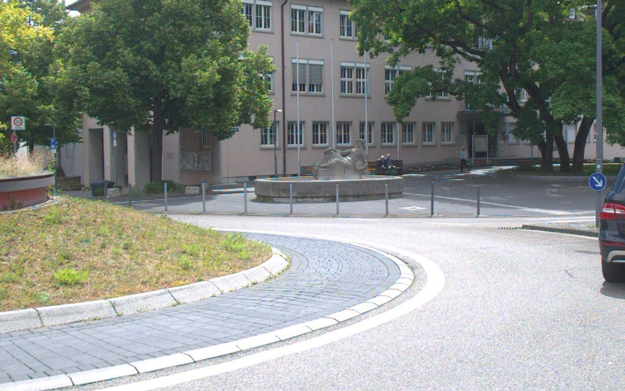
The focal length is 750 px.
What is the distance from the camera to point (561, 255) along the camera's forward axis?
512 inches

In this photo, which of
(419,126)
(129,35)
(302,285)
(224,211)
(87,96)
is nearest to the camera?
(302,285)

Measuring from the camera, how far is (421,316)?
8.00 m

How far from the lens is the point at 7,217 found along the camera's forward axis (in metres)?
10.1

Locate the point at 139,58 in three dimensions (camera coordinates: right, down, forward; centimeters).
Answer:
(-733, -554, 3245)

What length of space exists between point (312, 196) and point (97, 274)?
1901cm

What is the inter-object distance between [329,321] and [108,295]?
2.45 meters

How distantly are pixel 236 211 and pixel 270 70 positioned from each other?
13601mm

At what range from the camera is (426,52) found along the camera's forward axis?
44527mm

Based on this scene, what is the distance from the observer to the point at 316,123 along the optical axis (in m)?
48.9

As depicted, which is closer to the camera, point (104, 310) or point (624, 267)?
point (104, 310)

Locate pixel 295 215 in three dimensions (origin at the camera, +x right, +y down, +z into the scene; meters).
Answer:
(-0.55, 0.63, 24.35)

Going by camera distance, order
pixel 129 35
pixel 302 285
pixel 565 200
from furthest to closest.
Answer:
pixel 129 35 → pixel 565 200 → pixel 302 285

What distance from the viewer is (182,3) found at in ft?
107

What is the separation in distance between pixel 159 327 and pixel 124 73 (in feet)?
85.1

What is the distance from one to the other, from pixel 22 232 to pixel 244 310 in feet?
10.8

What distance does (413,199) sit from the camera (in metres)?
28.7

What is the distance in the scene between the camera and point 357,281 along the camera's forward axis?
10247mm

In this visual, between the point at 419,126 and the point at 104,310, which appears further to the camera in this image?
the point at 419,126

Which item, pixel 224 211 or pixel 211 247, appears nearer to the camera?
pixel 211 247

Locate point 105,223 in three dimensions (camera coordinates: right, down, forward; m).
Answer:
(-2.91, 0.38, 10.88)

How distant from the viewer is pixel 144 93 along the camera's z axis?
3386 centimetres

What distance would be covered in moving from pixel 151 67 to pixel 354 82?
20.1 metres
